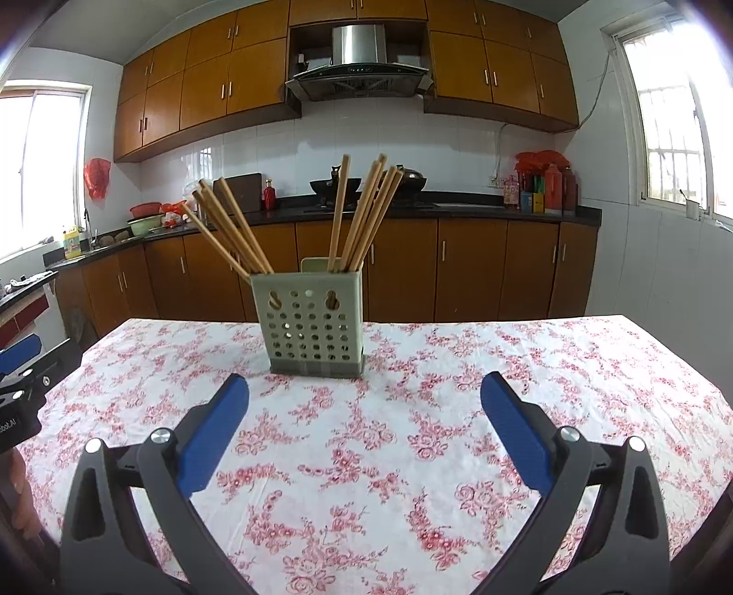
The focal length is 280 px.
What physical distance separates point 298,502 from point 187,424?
0.167 metres

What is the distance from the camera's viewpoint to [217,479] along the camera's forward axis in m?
0.192

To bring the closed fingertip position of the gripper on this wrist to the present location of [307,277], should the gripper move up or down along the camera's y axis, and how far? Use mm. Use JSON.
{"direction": "up", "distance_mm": 60}

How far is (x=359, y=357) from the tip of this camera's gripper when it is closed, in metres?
0.217

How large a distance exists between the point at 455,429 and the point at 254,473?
0.203 meters

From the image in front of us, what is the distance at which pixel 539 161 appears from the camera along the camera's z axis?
1533 millimetres

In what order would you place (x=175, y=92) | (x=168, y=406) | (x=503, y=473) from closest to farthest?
(x=503, y=473), (x=168, y=406), (x=175, y=92)

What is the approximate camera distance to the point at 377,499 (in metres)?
0.187

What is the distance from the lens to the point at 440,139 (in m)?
1.718

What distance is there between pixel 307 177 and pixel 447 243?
1095mm

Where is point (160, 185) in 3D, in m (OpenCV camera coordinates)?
(-1.794, -0.995, 1.834)

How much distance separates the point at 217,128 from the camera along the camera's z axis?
1.540 m

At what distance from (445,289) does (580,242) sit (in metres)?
0.979

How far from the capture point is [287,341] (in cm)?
34.0

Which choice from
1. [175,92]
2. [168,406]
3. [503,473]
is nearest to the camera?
[503,473]

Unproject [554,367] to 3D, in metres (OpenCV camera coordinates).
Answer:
(0.276, 0.101, 0.335)

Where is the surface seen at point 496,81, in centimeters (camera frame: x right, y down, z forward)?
(82.5, -136.7, 123.1)

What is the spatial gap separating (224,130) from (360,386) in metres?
2.158

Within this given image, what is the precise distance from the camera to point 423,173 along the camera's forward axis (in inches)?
71.27

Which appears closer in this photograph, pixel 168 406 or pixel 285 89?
pixel 168 406

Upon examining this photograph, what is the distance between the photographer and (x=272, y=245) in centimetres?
144.8

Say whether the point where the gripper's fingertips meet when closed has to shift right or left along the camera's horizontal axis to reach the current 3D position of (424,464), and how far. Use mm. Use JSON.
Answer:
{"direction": "right", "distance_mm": 52}

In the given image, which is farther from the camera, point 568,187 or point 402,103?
point 402,103

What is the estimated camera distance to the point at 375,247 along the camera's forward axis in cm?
144.9

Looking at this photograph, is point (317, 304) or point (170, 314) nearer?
point (317, 304)

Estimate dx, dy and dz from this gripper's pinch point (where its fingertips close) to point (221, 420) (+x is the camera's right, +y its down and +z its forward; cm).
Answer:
(-5.3, 0.8, -4.3)

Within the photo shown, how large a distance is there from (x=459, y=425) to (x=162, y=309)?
203.2cm
